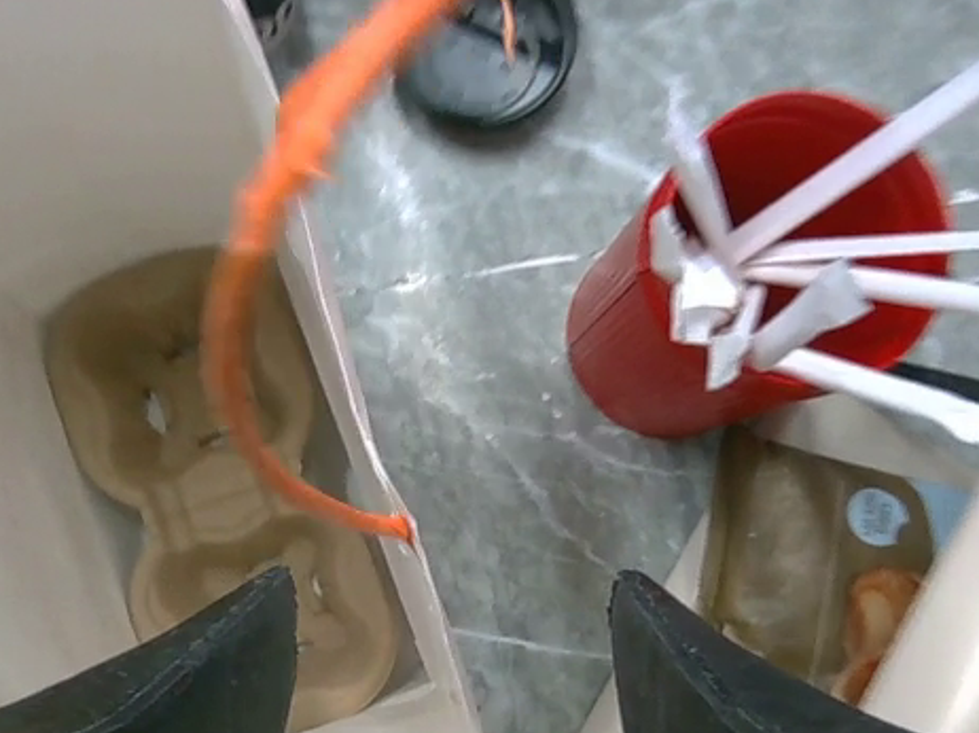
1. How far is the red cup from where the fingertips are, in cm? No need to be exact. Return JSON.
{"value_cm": 22}
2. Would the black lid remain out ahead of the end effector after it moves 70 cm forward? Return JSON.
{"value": false}
